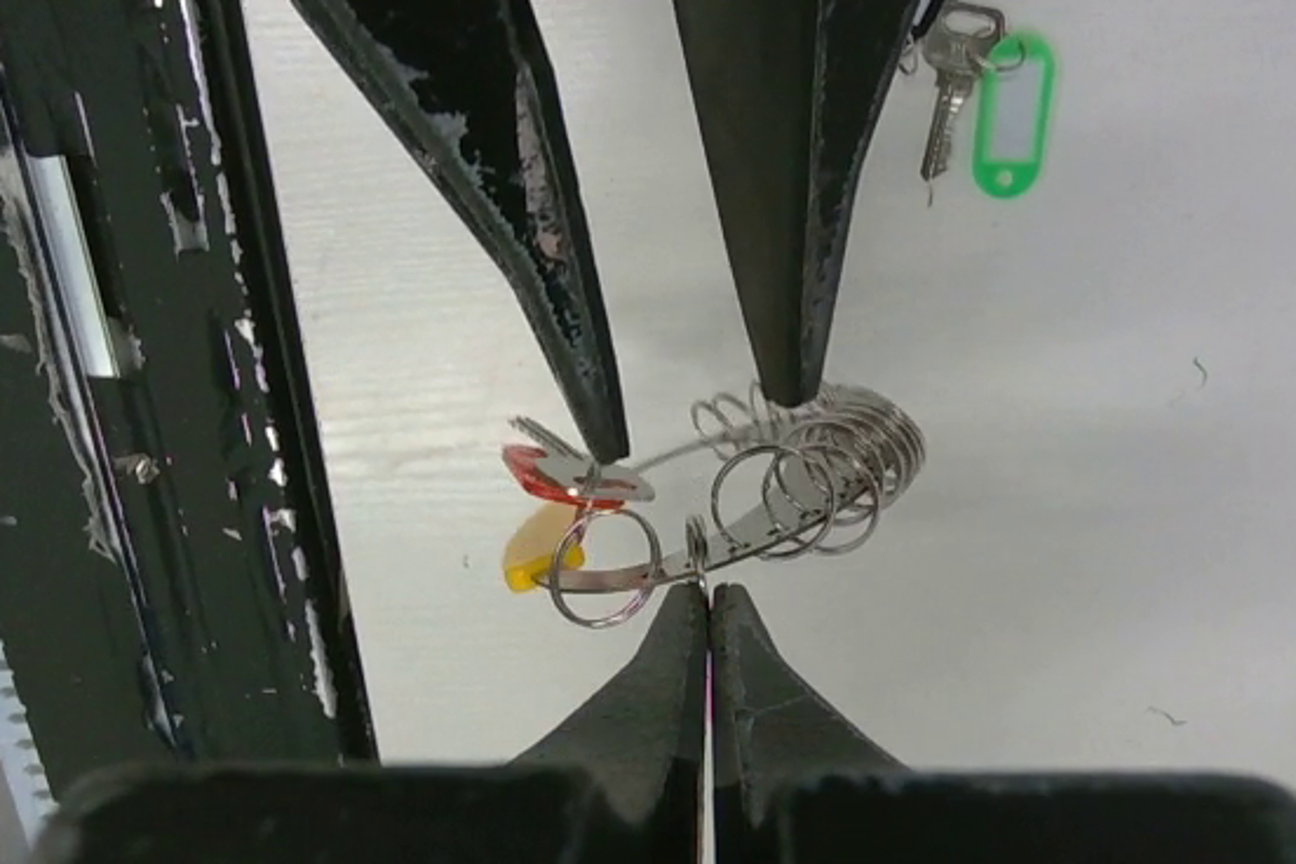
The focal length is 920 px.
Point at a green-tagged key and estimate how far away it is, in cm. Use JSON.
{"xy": [1017, 78], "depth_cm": 28.6}
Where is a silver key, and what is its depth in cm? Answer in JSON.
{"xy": [966, 31], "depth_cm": 28.1}
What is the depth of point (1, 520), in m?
0.314
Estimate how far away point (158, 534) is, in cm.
31.8
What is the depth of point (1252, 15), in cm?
28.3
